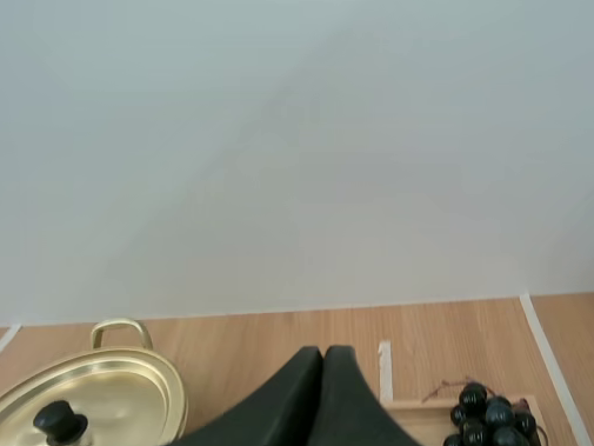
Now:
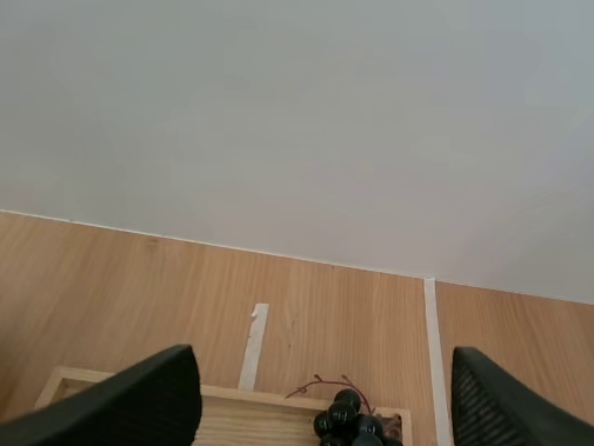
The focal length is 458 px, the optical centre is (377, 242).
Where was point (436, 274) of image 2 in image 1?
[529, 290]
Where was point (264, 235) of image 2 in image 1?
[373, 289]
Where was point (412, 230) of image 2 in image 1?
[493, 251]
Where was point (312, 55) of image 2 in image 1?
[379, 130]
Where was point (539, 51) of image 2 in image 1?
[543, 73]
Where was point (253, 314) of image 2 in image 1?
[379, 351]
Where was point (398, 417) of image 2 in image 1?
[524, 400]
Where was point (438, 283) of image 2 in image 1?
[532, 297]
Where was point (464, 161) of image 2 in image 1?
[516, 177]
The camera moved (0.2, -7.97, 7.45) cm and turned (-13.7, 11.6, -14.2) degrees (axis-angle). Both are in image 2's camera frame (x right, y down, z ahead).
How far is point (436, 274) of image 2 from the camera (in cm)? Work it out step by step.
In image 1: (529, 290)
Lens distortion: small
With the camera's turn undone = (529, 290) rotated by (13.7, -11.6, 14.2) degrees = (429, 204)
Parallax in y = 204 - 274 = -70 px
Pixels from centre = 204 - 242 = -38 px
Depth = (focal length × move down - pixels from centre × move ahead) / parallax = (458 × (-7.97) - (-38) × 7.45) / (-70) = (-3650.26 - (-283.1)) / (-70) = -3367.16 / (-70) = 48.1 cm
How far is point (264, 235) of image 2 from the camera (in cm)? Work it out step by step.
In image 1: (373, 289)
Lens distortion: small
With the camera's turn undone = (373, 289) rotated by (13.7, -11.6, 14.2) degrees = (281, 165)
Parallax in y = 165 - 235 = -70 px
Pixels from centre = 165 - 242 = -77 px
Depth = (focal length × move down - pixels from centre × move ahead) / parallax = (458 × (-7.97) - (-77) × 7.45) / (-70) = (-3650.26 - (-573.65)) / (-70) = -3076.61 / (-70) = 44.0 cm
